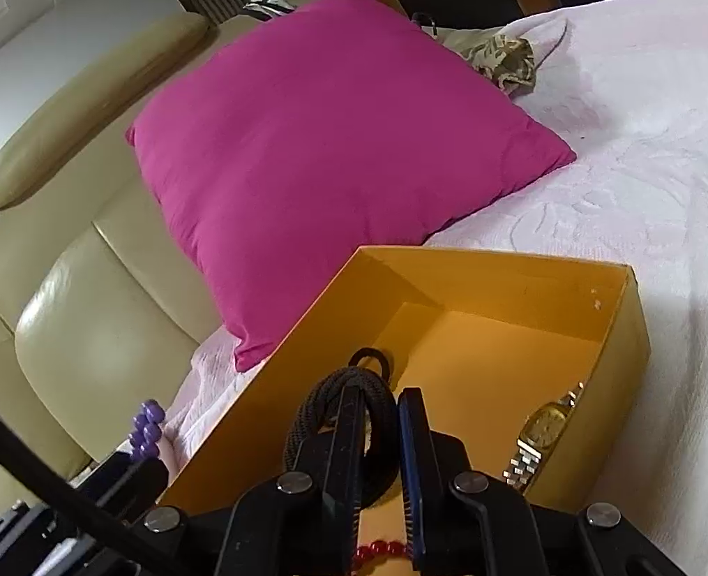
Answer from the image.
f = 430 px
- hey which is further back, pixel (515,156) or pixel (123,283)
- Pixel (123,283)
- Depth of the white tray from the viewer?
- Not in the image
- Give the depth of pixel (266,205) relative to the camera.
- Approx. 14.3 inches
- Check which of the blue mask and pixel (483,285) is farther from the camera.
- Not in view
